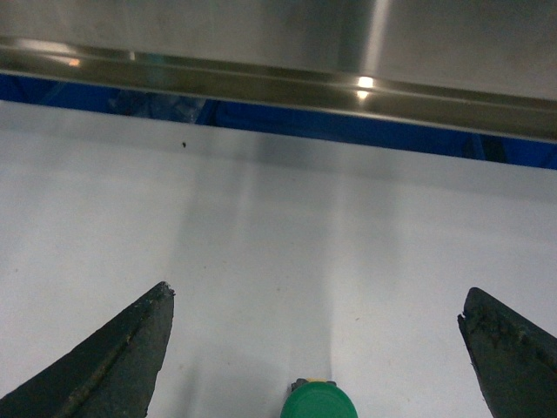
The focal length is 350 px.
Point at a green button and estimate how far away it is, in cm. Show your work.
Location: (320, 401)
Edges: (286, 399), (350, 399)
Span in pixels = 350 - 286 = 64 px
Physical span ≈ 3.0 cm
Depth = focal length * physical span / span in pixels = 350 * 3.0 / 64 = 16.4 cm
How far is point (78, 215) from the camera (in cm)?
30.0
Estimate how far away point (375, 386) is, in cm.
23.8
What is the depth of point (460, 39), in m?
0.197
